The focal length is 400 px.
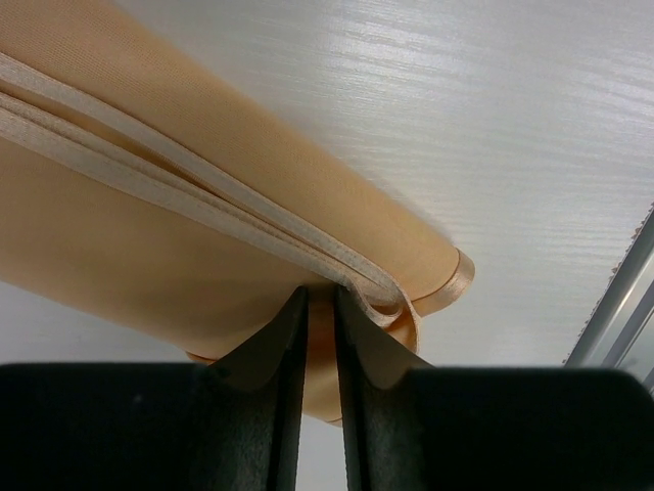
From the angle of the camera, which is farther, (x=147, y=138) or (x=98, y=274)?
(x=98, y=274)

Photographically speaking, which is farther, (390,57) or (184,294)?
(184,294)

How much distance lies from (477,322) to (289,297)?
84mm

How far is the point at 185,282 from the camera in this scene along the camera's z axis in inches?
5.44

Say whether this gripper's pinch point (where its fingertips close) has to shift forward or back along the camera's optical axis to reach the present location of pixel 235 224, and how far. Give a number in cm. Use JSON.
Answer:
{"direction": "back", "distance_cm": 2.1}

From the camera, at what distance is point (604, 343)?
0.611 feet

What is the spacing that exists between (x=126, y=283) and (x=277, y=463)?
0.095m

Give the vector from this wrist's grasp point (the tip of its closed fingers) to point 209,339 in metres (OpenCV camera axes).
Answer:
(-0.042, 0.017, 0.004)

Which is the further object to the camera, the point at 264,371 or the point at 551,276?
the point at 551,276

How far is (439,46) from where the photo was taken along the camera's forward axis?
4.64 inches

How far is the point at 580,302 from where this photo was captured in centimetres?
17.2

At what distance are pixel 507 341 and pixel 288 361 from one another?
13.2 centimetres

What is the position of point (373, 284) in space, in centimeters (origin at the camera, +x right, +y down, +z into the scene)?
(1.6, 1.3, 14.2)

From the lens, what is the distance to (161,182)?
120 millimetres

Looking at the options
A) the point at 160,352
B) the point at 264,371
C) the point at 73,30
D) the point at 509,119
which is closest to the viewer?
the point at 264,371

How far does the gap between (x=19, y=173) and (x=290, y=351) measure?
96mm

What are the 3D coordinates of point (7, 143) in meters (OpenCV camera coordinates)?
(-0.089, -0.029, 0.110)

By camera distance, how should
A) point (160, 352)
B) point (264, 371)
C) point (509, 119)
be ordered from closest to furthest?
point (264, 371) < point (509, 119) < point (160, 352)

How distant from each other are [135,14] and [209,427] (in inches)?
4.40

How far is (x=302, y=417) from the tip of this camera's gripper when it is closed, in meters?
0.073

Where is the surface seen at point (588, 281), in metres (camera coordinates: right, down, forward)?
(0.110, 0.014, 0.167)

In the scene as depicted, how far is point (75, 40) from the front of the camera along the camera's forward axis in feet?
0.335

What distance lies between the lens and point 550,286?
0.167 m

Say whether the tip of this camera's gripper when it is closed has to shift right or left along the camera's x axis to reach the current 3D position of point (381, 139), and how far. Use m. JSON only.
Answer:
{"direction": "right", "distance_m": 0.021}

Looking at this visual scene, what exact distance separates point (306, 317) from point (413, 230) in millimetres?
48

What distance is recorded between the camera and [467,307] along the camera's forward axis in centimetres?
16.7

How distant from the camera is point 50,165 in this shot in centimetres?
11.4
